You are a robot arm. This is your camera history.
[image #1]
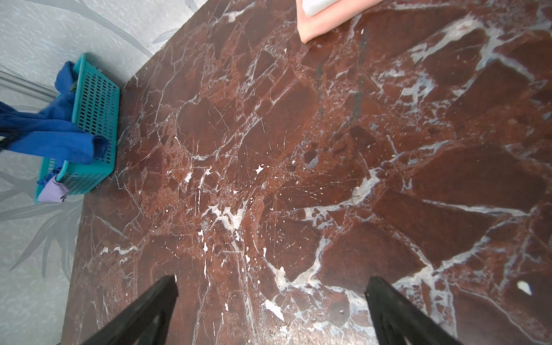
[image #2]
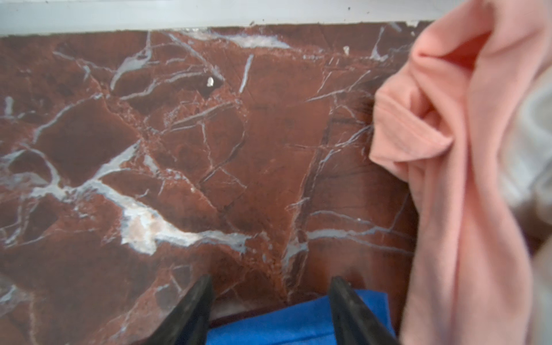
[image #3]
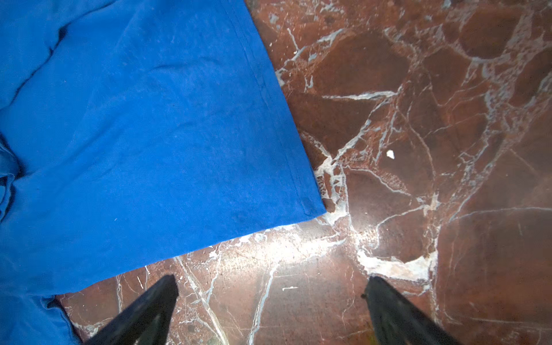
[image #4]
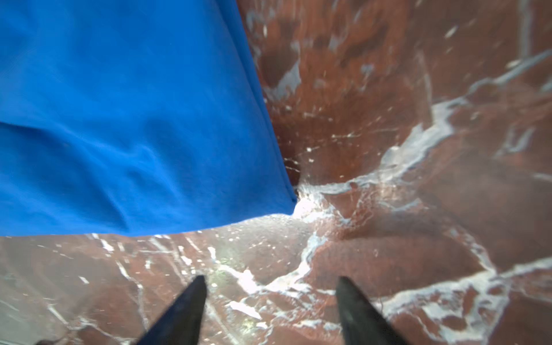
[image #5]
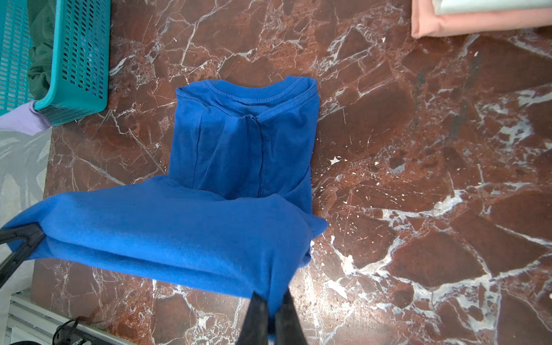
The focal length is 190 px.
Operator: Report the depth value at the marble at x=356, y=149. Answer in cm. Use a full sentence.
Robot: Measured from the camera, the marble at x=356, y=149 is 26.0 centimetres away.
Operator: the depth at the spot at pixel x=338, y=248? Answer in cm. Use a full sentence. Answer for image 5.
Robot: The camera depth at the spot at pixel x=338, y=248 is 25.6 centimetres.
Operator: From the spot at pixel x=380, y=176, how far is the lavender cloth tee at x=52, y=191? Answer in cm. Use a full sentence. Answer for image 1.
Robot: The direct distance between the spot at pixel x=380, y=176 and the lavender cloth tee at x=52, y=191 works out to 66.9 centimetres.
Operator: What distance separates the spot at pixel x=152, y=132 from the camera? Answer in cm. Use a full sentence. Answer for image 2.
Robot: The camera depth at the spot at pixel x=152, y=132 is 10.3 centimetres.
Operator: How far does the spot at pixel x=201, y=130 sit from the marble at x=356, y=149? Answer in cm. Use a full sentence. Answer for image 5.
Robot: The spot at pixel x=201, y=130 lies at a distance from the marble at x=356, y=149 of about 24.8 centimetres.
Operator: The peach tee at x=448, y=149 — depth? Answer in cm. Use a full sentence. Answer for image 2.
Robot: The distance between the lens and the peach tee at x=448, y=149 is 7.9 centimetres.
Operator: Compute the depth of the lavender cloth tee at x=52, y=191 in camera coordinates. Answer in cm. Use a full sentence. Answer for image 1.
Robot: The lavender cloth tee at x=52, y=191 lies at roughly 45.2 centimetres from the camera.
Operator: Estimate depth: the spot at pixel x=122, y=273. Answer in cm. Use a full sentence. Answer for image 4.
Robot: From the look of it, the spot at pixel x=122, y=273 is 18.7 centimetres from the camera.
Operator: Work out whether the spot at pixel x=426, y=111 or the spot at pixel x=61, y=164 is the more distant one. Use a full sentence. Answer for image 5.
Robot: For the spot at pixel x=426, y=111 versus the spot at pixel x=61, y=164, the deeper object is the spot at pixel x=61, y=164.
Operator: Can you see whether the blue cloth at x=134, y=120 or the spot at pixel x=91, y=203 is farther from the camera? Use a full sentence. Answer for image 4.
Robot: Between the blue cloth at x=134, y=120 and the spot at pixel x=91, y=203, the one lying at greater depth is the spot at pixel x=91, y=203.
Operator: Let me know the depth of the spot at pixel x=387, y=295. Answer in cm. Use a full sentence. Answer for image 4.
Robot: The spot at pixel x=387, y=295 appears at a camera distance of 11.9 centimetres.
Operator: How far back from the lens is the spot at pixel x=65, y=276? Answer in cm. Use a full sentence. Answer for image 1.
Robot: The camera depth at the spot at pixel x=65, y=276 is 62.0 centimetres.
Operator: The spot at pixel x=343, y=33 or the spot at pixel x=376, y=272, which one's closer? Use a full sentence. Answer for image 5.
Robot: For the spot at pixel x=376, y=272 versus the spot at pixel x=343, y=33, closer to the camera is the spot at pixel x=376, y=272.
